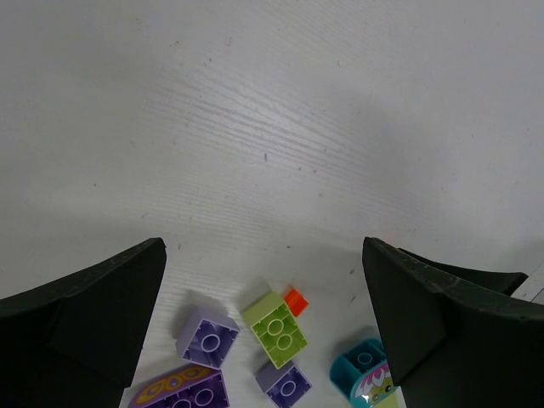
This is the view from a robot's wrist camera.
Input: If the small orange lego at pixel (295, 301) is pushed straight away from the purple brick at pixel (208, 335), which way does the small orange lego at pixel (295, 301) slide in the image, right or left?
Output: right
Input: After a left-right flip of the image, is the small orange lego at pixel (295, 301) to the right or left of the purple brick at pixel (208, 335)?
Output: left
